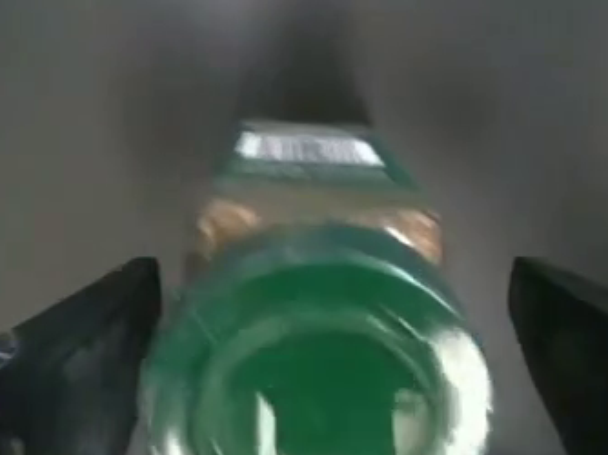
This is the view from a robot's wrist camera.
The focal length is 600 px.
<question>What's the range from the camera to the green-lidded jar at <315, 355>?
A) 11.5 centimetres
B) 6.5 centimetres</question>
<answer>B</answer>
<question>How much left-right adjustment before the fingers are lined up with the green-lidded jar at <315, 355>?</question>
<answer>Left: 0.8 centimetres</answer>
